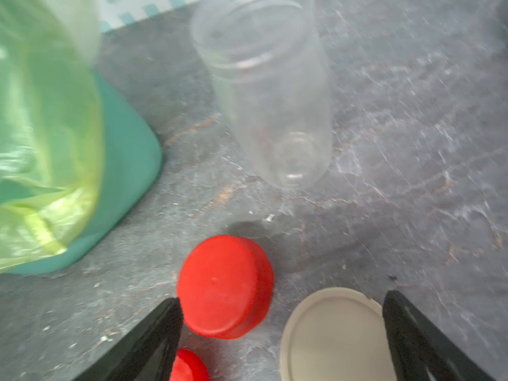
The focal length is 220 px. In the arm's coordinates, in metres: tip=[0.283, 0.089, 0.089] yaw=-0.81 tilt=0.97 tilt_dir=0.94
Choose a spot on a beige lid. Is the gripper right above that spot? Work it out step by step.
Beige lid: at (335, 340)
Going straight down, the gripper lands at: (304, 315)
Gap right in the image ≈ 0.021 m
Gap up in the image ≈ -0.014 m
Image right, in the arm's axes = (cos(yaw), sin(yaw)) = (cos(-0.81), sin(-0.81)) = (0.689, -0.724)
Image up, in the arm's axes = (-sin(yaw), cos(yaw)) = (0.724, 0.689)
Move = gap right × image right + gap up × image up = 0.021 × (0.689, -0.724) + (-0.014) × (0.724, 0.689) = (0.004, -0.025) m
New position = tip + move = (0.283, 0.089) + (0.004, -0.025) = (0.287, 0.064) m
Distance to move = √(0.004² + (-0.025)²) = 0.025 m
Lined up (within 0.02 m)? 0.025 ≥ 0.02, so no
